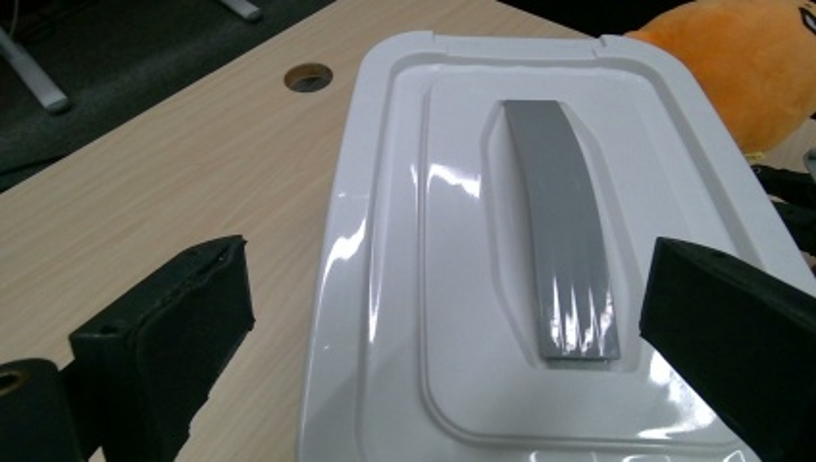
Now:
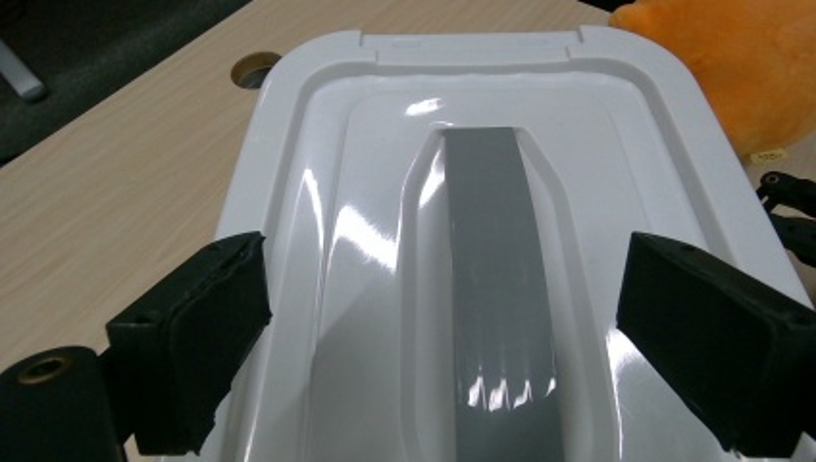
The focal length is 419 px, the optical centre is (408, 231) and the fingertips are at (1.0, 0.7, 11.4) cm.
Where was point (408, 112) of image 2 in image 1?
[475, 89]
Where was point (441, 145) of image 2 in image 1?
[503, 112]
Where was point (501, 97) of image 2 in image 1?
[545, 81]
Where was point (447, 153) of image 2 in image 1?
[508, 118]
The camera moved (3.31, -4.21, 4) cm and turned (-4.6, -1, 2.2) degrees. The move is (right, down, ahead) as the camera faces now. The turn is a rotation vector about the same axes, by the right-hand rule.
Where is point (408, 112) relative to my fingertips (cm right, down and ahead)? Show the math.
In image 1: (475, 89)
Lens distortion: small
Corrected for the turn = (475, 89) rotated by (4.6, 1, -2.2) degrees = (478, 47)
Shift in x = 478 − 408 = 70 px
Pixels from centre = 478 − 408 = 70 px
Depth = (focal length × move right − pixels from centre × move ahead) / shift = (419 × 3.31 − 70 × 4) / 70 = (1386.89 − 280) / 70 = 1106.89 / 70 = 15.8 cm
Right of the camera = (x − centre x) × depth / focal length = (408 − 408) × 15.8 / 419 = 0.0 cm
Down from the camera = (y − centre y) × depth / focal length = (112 − 231) × 15.8 / 419 = -4.5 cm
Offset = (right, down, depth) − fingertips = (0.0, -4.5, 15.8) − (1.0, 0.7, 11.4) = (-1.0, -5.2, 4.4) cm
Between the fingers? no
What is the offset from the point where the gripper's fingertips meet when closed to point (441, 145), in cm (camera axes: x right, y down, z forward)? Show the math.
In image 1: (503, 112)
Lens distortion: small
Corrected for the turn = (503, 112) rotated by (4.6, 1, -2.2) degrees = (508, 70)
Shift in y = 70 − 145 = -75 px
Pixels from centre = 70 − 231 = -161 px
Depth = (focal length × move down − pixels from centre × move ahead) / shift = (419 × (-4.21) − (-161) × 4) / (-75) = (-1763.99 − (-644)) / (-75) = -1119.99 / (-75) = 14.9 cm
Right of the camera = (x − centre x) × depth / focal length = (441 − 408) × 14.9 / 419 = 1.2 cm
Down from the camera = (y − centre y) × depth / focal length = (145 − 231) × 14.9 / 419 = -3.1 cm
Offset = (right, down, depth) − fingertips = (1.2, -3.1, 14.9) − (1.0, 0.7, 11.4) = (0.2, -3.8, 3.5) cm
Between the fingers? no
